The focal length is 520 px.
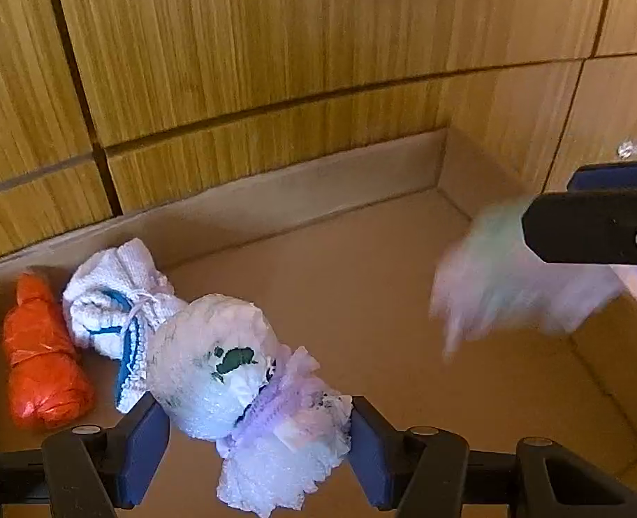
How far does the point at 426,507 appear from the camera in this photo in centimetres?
7.3

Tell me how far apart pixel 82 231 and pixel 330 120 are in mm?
146

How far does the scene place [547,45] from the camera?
1.013ft

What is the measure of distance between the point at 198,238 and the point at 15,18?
15.3 centimetres

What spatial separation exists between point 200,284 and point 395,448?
19.0 cm

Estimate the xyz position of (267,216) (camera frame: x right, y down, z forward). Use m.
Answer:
(-0.029, -0.024, 0.290)

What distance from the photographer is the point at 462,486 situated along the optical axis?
79mm

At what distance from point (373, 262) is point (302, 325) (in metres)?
0.058

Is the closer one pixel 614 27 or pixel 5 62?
pixel 5 62

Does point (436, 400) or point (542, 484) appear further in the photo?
point (436, 400)

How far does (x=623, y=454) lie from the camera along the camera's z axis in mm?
205

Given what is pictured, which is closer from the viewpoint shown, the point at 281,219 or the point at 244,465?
the point at 244,465

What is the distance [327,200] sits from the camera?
1.002 feet

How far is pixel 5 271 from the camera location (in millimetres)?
240

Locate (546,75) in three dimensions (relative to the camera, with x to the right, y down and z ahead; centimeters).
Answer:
(16.5, -13.1, 33.0)

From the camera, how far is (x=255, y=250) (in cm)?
29.0

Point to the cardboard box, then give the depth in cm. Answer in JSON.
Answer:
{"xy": [331, 179], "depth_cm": 30.0}

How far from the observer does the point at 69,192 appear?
0.781 ft

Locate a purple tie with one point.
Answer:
[281,394]
